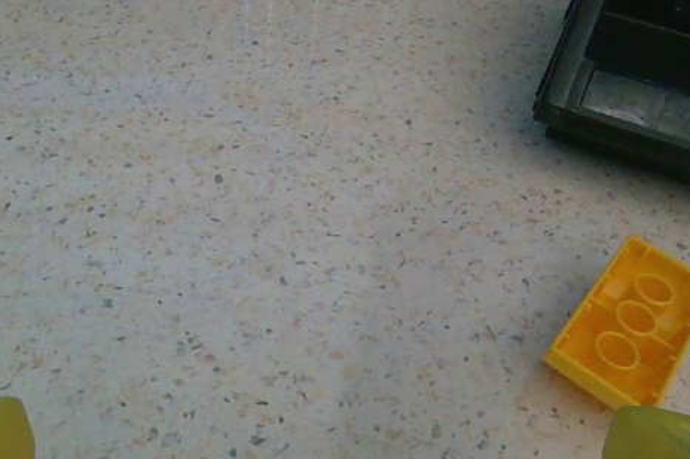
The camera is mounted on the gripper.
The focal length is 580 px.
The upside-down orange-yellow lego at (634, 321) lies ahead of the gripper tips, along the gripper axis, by 8.6 cm.
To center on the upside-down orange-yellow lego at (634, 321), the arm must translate right.
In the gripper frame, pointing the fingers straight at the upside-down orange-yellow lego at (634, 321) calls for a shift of 10.3 cm right and 4.0 cm down.
